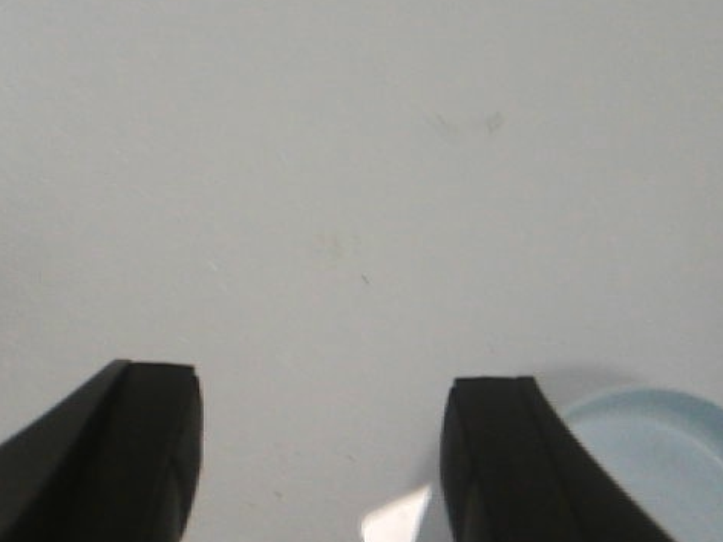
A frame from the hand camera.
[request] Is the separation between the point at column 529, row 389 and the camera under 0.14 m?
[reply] yep
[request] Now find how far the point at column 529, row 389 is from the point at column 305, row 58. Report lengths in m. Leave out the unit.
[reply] 0.221
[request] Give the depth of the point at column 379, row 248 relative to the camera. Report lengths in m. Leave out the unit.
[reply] 0.303
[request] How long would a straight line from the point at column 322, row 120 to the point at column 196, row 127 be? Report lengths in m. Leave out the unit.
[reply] 0.051
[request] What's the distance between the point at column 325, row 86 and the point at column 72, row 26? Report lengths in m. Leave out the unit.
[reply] 0.098
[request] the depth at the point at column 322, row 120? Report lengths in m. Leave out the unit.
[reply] 0.301
